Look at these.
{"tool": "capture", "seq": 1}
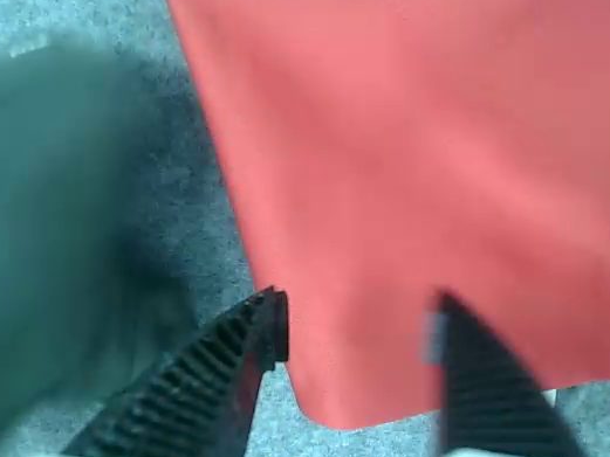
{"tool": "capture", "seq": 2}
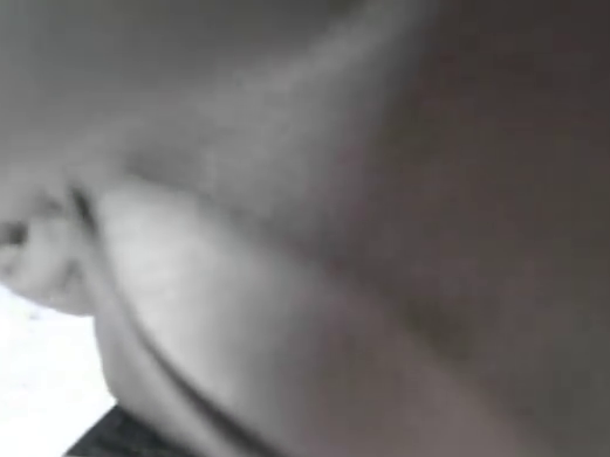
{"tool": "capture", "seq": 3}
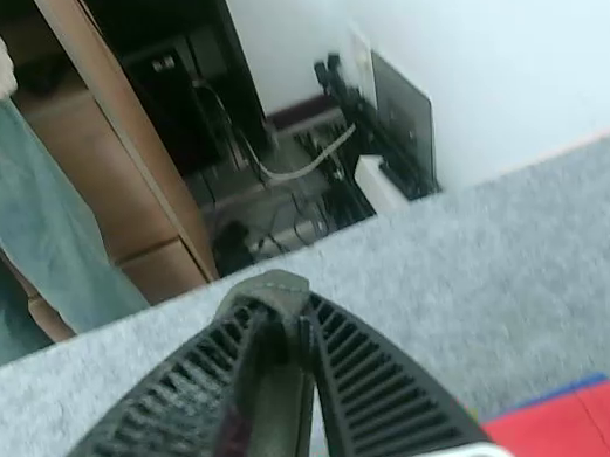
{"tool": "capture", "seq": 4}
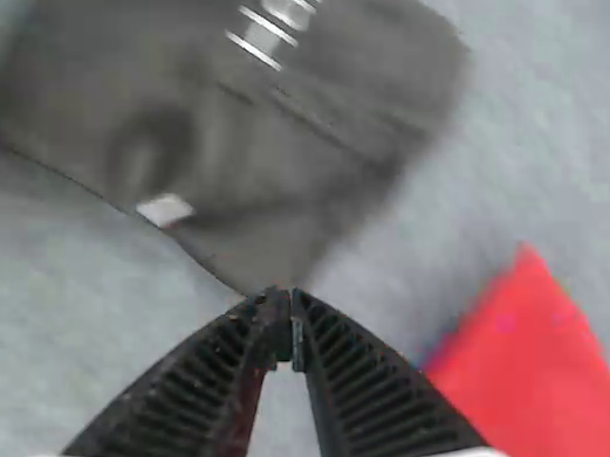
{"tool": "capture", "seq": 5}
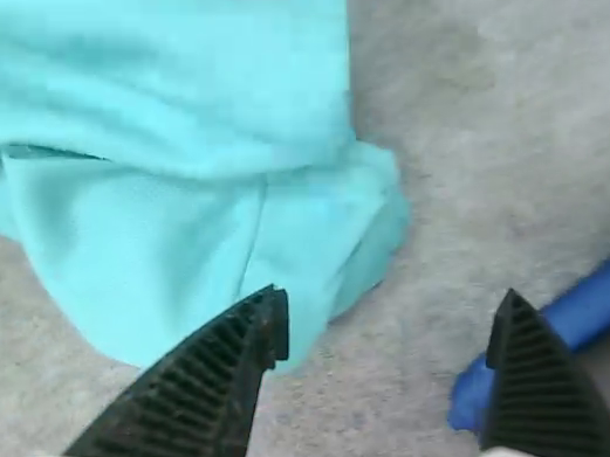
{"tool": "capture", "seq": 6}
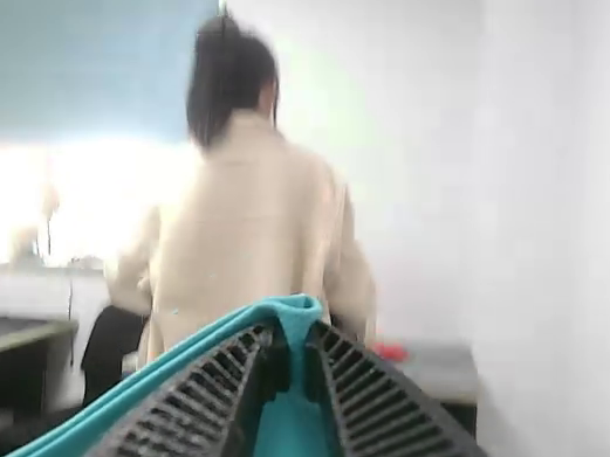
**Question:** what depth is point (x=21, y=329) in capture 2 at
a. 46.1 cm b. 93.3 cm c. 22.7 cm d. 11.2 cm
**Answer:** d

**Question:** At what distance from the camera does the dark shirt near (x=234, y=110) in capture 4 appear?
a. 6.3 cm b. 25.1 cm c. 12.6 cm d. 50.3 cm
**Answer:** b

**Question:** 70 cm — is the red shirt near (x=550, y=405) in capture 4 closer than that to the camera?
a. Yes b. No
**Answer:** a

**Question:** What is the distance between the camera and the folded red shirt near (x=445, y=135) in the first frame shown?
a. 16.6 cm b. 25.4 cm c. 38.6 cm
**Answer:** a

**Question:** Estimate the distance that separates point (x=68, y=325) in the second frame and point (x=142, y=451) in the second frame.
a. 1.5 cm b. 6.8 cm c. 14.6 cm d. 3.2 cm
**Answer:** d

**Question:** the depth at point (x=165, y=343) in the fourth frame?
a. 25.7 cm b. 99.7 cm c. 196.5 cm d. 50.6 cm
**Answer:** a

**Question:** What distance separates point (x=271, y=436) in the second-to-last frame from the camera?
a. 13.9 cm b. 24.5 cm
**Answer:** b

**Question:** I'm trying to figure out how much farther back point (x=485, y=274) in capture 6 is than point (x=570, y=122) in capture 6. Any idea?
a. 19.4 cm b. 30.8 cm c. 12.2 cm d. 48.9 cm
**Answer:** a

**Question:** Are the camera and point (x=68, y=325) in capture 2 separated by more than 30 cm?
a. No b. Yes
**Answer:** a

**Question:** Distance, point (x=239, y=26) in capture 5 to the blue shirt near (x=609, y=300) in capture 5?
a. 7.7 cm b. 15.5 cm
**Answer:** b

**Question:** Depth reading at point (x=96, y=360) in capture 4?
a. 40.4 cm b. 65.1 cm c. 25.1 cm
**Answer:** c

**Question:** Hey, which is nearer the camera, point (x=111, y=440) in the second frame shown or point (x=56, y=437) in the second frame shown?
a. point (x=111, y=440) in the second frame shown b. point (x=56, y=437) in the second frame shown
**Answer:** a

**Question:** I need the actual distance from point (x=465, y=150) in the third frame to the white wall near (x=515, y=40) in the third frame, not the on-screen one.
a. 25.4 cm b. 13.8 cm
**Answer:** a

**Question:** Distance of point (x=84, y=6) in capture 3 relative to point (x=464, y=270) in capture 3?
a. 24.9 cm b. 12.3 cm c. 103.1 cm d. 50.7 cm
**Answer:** c

